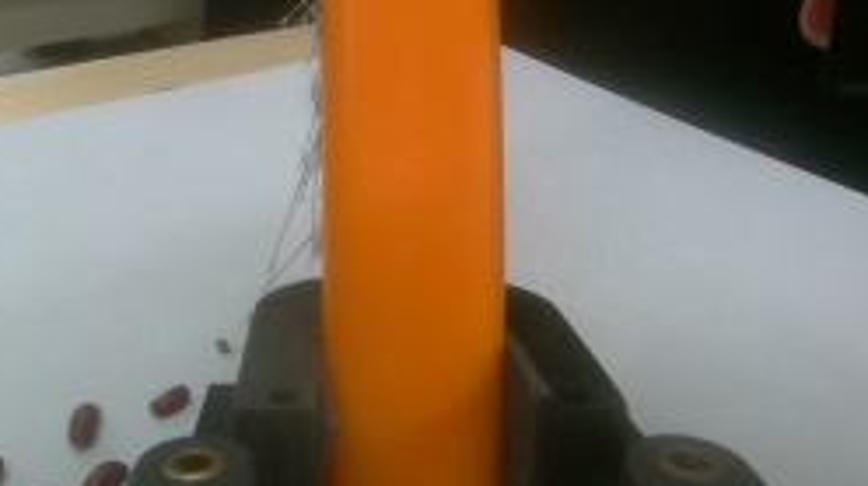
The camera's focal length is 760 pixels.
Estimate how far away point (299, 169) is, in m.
0.383
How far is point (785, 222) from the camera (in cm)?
40.7
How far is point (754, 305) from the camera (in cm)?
33.6
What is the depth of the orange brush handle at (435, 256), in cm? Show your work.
Actual span: about 2.0 cm
Edges: (327, 256), (502, 256)
Apparent span = 502 - 327 = 175 px
Depth = focal length * actual span / apparent span = 760 * 2.0 / 175 = 8.7 cm
